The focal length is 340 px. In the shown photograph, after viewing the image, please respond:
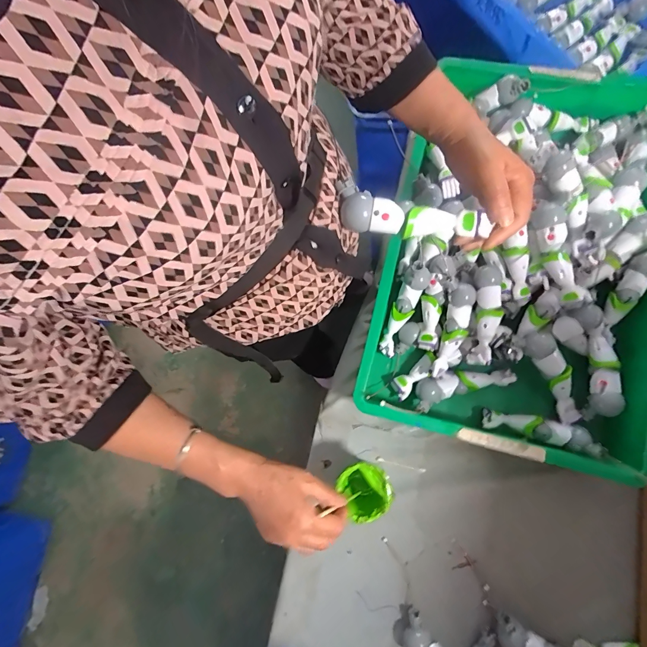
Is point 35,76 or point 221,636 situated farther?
point 221,636

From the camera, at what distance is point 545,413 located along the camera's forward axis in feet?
1.69

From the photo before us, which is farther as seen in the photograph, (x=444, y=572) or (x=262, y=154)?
(x=444, y=572)

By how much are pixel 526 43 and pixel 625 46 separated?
169mm

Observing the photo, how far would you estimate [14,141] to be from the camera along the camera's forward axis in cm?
14.1

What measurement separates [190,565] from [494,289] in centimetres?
138.1

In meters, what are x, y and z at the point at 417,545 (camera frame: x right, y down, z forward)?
(0.138, 0.326, 0.503)

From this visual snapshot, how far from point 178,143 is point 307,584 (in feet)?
1.91

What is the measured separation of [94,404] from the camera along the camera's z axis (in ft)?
1.10

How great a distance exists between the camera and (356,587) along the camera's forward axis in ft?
1.65

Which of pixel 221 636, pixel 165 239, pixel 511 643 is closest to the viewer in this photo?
pixel 165 239

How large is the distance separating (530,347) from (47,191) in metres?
0.52

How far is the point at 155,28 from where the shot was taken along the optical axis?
15.4cm

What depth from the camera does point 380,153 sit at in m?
0.72

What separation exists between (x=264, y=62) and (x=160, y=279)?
13.7 cm

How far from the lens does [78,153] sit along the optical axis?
15.2 centimetres

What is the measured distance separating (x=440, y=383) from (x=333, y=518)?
0.23 m

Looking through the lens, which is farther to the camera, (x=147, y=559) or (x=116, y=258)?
(x=147, y=559)

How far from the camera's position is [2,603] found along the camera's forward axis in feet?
3.87

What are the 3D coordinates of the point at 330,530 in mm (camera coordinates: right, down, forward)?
(7, 221, 365)

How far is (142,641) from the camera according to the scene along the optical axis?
1174mm

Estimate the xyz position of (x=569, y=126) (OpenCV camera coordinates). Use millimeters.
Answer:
(393, -314, 546)

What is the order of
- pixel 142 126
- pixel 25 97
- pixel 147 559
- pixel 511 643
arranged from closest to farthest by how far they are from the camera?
pixel 25 97
pixel 142 126
pixel 511 643
pixel 147 559
